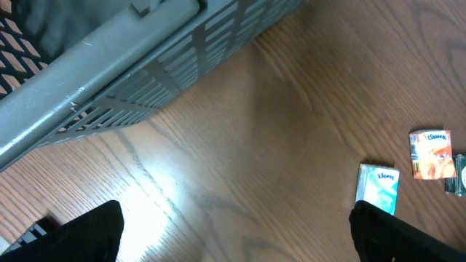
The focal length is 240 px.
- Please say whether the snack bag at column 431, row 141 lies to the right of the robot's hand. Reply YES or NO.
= YES
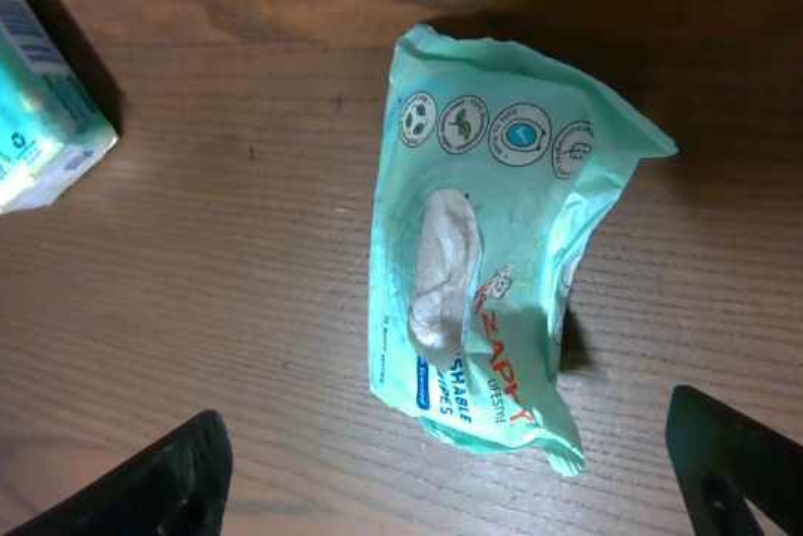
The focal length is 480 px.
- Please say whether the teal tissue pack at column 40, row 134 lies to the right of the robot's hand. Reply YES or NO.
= NO
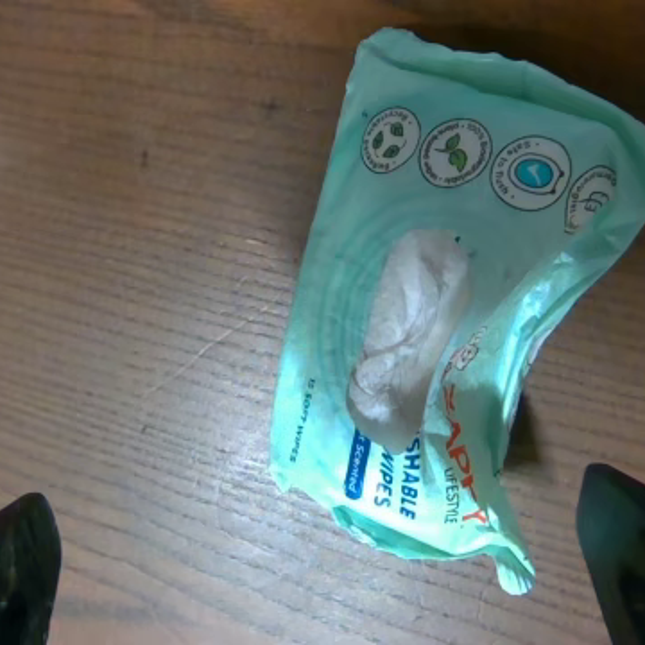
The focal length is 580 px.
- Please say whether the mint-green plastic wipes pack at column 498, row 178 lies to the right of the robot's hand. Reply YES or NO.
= YES
